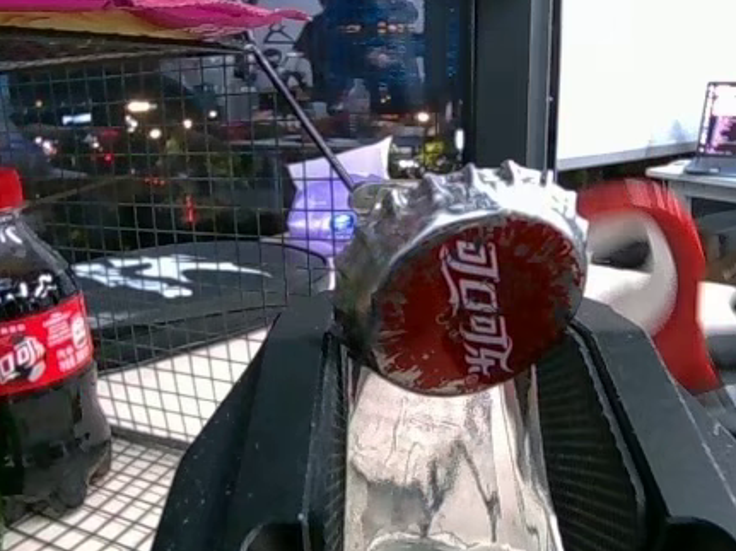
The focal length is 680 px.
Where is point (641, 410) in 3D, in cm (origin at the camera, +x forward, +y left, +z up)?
(6.9, -2.8, -1.4)

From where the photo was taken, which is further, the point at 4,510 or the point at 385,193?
the point at 4,510

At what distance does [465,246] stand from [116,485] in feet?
1.034

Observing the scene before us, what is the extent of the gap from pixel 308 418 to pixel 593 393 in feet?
0.102

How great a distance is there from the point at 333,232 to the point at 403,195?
2.008 ft

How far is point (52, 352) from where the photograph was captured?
291 mm

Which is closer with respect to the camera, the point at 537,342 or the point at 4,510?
the point at 537,342

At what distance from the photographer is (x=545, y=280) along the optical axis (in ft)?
0.258

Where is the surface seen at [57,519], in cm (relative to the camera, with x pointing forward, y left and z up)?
(31.3, 14.3, -11.2)

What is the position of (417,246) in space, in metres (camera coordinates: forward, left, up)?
(0.075, -0.005, 0.003)

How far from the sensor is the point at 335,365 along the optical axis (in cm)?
8.6

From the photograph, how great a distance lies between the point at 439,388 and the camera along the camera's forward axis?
86mm

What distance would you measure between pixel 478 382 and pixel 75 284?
0.893 feet

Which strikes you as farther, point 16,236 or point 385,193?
point 16,236

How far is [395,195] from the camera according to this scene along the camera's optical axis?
0.271 feet

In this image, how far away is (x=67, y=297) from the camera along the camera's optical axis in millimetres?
302

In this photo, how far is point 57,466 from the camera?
0.306m

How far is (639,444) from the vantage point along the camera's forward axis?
65mm

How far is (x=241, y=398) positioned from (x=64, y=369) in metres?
0.250

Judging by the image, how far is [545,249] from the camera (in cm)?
7.7
